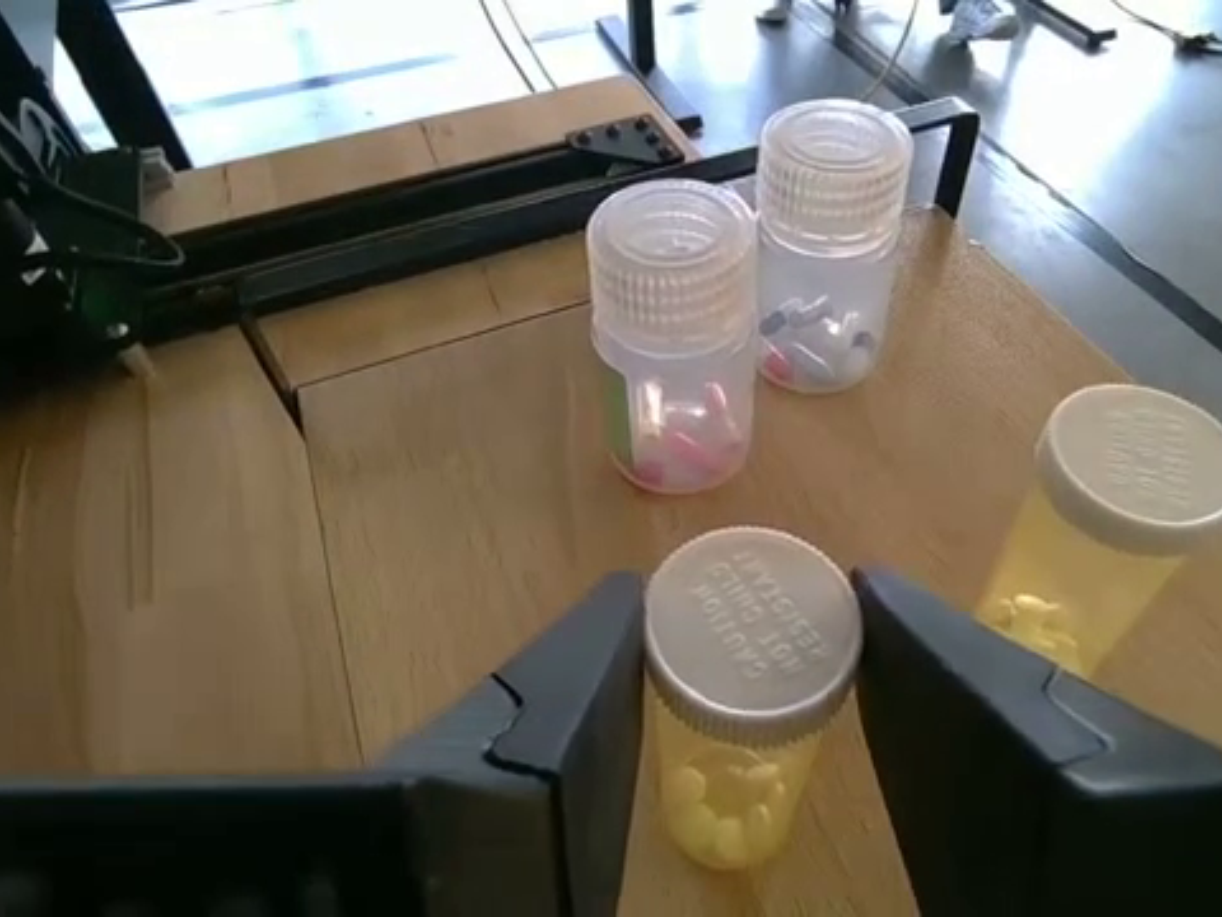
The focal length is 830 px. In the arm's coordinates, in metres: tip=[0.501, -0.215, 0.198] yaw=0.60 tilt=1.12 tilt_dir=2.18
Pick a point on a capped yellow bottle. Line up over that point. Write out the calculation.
Capped yellow bottle: pixel (739, 689)
Where the gripper would land: (759, 600)
Error right in the picture ≈ -0.004 m
Error up in the picture ≈ -0.018 m
Picture right, in the arm's axes = (cos(yaw), sin(yaw)) = (cos(0.60), sin(0.60)) = (0.825, 0.565)
Picture up, in the arm's axes = (-sin(yaw), cos(yaw)) = (-0.565, 0.825)
Move = error right · picture right + error up · picture up = -0.004 · (0.825, 0.565) + (-0.018) · (-0.565, 0.825) = (0.007, -0.017) m
Target = tip + move = (0.501, -0.215) + (0.007, -0.017) = (0.508, -0.232) m
Distance to move = √(0.007² + (-0.017)²) = 0.018 m
Lined up already (within 0.02 m)? 0.018 < 0.02, so yes
